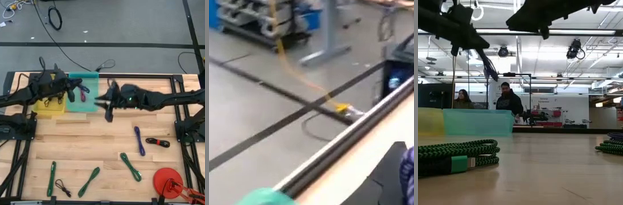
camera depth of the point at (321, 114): 2.2m.
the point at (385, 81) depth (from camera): 1.4m.
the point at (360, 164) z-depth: 0.5m.
